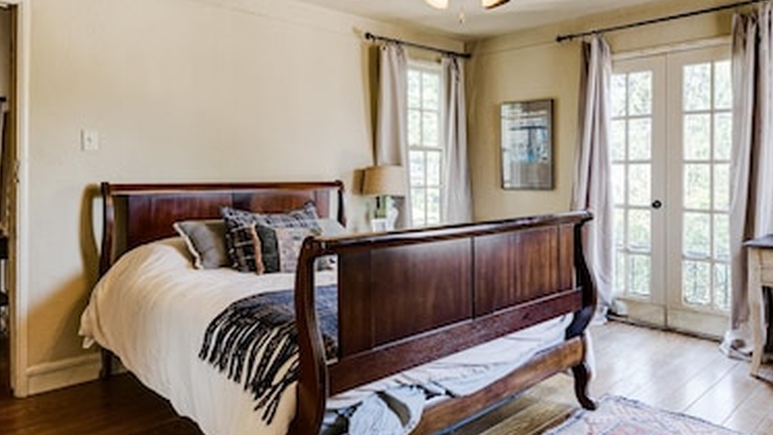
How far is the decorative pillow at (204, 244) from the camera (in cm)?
322.7
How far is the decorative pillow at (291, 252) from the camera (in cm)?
319.7
